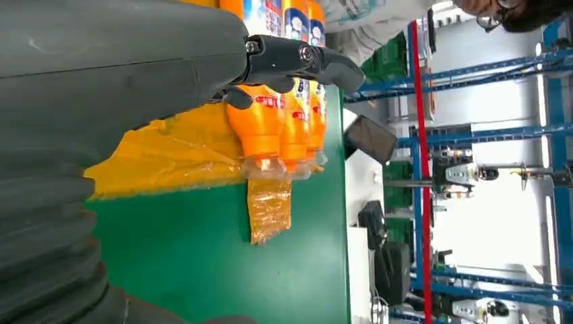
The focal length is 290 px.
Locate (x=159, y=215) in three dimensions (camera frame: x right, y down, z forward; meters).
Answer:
(-0.142, 0.056, 0.312)

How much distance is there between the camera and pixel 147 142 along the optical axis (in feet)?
0.978

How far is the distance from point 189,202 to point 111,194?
0.316ft

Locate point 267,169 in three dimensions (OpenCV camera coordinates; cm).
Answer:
(-3.3, 0.7, 40.0)

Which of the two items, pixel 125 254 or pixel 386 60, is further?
pixel 386 60

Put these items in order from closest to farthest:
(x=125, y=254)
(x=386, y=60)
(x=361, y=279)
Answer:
(x=125, y=254) < (x=361, y=279) < (x=386, y=60)

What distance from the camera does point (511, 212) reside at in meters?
3.783

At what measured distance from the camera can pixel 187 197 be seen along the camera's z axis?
1.141 feet

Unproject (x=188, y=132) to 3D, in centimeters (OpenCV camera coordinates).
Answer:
(-12.3, -3.7, 34.4)

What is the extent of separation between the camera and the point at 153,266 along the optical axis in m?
0.302

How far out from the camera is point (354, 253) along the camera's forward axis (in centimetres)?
85.1

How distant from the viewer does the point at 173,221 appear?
329 millimetres

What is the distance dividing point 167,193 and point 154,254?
66 mm

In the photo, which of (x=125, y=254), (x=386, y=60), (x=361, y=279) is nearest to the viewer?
(x=125, y=254)

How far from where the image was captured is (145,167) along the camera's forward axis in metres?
0.296

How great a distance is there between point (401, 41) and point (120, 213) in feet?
8.957

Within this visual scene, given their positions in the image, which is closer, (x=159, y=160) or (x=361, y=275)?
(x=159, y=160)

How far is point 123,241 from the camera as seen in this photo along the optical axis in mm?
275

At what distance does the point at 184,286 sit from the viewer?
33.6cm

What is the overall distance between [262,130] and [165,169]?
127mm

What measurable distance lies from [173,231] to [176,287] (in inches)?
2.47

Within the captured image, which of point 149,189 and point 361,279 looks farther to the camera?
point 361,279

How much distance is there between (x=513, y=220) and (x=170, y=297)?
4.659 m
